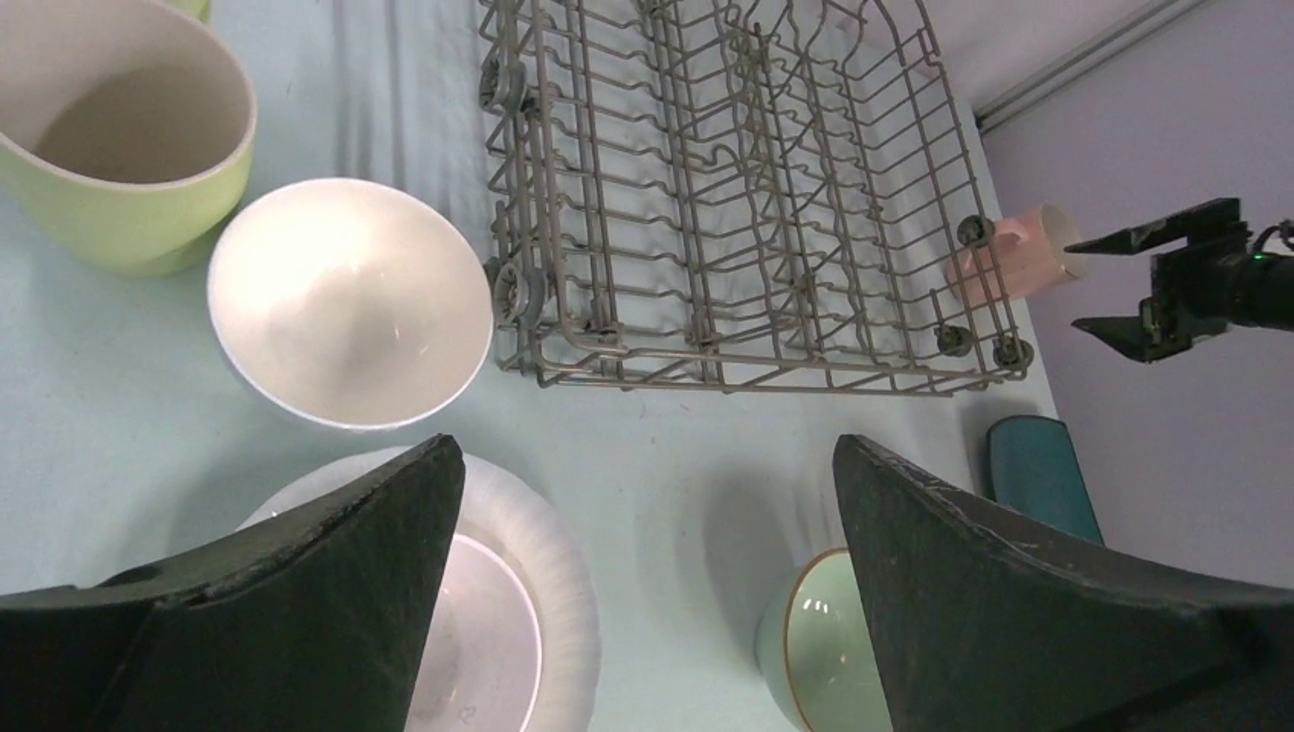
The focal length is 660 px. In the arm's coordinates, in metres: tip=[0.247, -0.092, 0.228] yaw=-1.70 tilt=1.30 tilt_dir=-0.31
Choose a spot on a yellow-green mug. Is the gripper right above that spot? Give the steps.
Yellow-green mug: at (127, 98)
Where the gripper would land: (401, 536)
Gap right in the picture ≈ -0.141 m
Gap up in the picture ≈ 0.157 m
Picture right, in the arm's axes = (cos(yaw), sin(yaw)) = (cos(-1.70), sin(-1.70)) = (-0.129, -0.992)
Picture up, in the arm's axes = (-sin(yaw), cos(yaw)) = (0.992, -0.129)
Move = gap right × picture right + gap up × picture up = -0.141 × (-0.129, -0.992) + 0.157 × (0.992, -0.129) = (0.174, 0.120) m
New position = tip + move = (0.247, -0.092) + (0.174, 0.120) = (0.421, 0.028) m
Length of the move = √(0.174² + 0.120²) = 0.211 m
Lined up (within 0.02 m)? 0.211 ≥ 0.02, so no
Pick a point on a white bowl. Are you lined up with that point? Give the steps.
White bowl: at (348, 290)
Where the gripper would land: (401, 536)
Gap right in the picture ≈ -0.044 m
Gap up in the picture ≈ 0.121 m
Picture right, in the arm's axes = (cos(yaw), sin(yaw)) = (cos(-1.70), sin(-1.70)) = (-0.129, -0.992)
Picture up, in the arm's axes = (-sin(yaw), cos(yaw)) = (0.992, -0.129)
Move = gap right × picture right + gap up × picture up = -0.044 × (-0.129, -0.992) + 0.121 × (0.992, -0.129) = (0.126, 0.028) m
New position = tip + move = (0.247, -0.092) + (0.126, 0.028) = (0.373, -0.064) m
Length of the move = √(0.126² + 0.028²) = 0.129 m
Lined up (within 0.02 m)? 0.129 ≥ 0.02, so no
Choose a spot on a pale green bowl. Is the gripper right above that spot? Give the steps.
Pale green bowl: at (815, 656)
Where the gripper would land: (401, 536)
Gap right in the picture ≈ 0.271 m
Gap up in the picture ≈ -0.064 m
Picture right, in the arm's axes = (cos(yaw), sin(yaw)) = (cos(-1.70), sin(-1.70)) = (-0.129, -0.992)
Picture up, in the arm's axes = (-sin(yaw), cos(yaw)) = (0.992, -0.129)
Move = gap right × picture right + gap up × picture up = 0.271 × (-0.129, -0.992) + (-0.064) × (0.992, -0.129) = (-0.098, -0.261) m
New position = tip + move = (0.247, -0.092) + (-0.098, -0.261) = (0.149, -0.353) m
Length of the move = √((-0.098)² + (-0.261)²) = 0.279 m
Lined up (within 0.02 m)? 0.279 ≥ 0.02, so no
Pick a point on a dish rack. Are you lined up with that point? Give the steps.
Dish rack: at (739, 206)
Where the gripper would land: (401, 536)
Gap right in the picture ≈ 0.236 m
Gap up in the picture ≈ 0.280 m
Picture right, in the arm's axes = (cos(yaw), sin(yaw)) = (cos(-1.70), sin(-1.70)) = (-0.129, -0.992)
Picture up, in the arm's axes = (-sin(yaw), cos(yaw)) = (0.992, -0.129)
Move = gap right × picture right + gap up × picture up = 0.236 × (-0.129, -0.992) + 0.280 × (0.992, -0.129) = (0.247, -0.270) m
New position = tip + move = (0.247, -0.092) + (0.247, -0.270) = (0.494, -0.362) m
Length of the move = √(0.247² + (-0.270)²) = 0.366 m
Lined up (within 0.02 m)? 0.366 ≥ 0.02, so no
